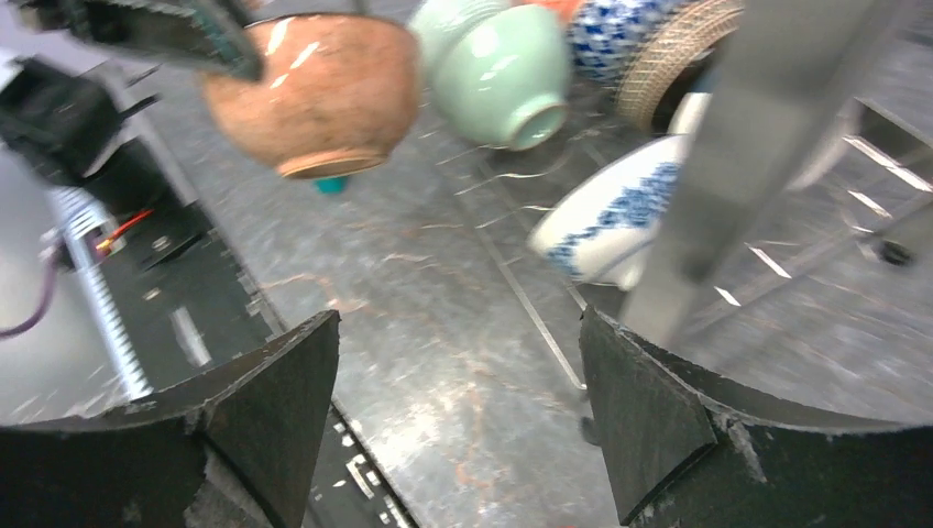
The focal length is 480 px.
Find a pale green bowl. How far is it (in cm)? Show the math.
Location: (503, 74)
Edge pixels: (439, 67), (570, 82)
Span in the image = sqrt((570 - 439)^2 + (82 - 67)^2) = 132 px
True span ≈ 9.9 cm
Distance from the camera = focal length * true span / span in the image = 480 * 9.9 / 132 = 36.0 cm
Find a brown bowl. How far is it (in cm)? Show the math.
Location: (319, 120)
Edge pixels: (208, 104), (420, 88)
Span in the image = sqrt((420 - 208)^2 + (104 - 88)^2) = 213 px
True span ≈ 10.9 cm
Distance from the camera = focal length * true span / span in the image = 480 * 10.9 / 213 = 24.6 cm
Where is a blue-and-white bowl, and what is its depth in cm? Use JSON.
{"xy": [611, 26], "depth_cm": 35.2}
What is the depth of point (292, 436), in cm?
10.6
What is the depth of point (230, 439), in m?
0.08
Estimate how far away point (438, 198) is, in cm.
44.4
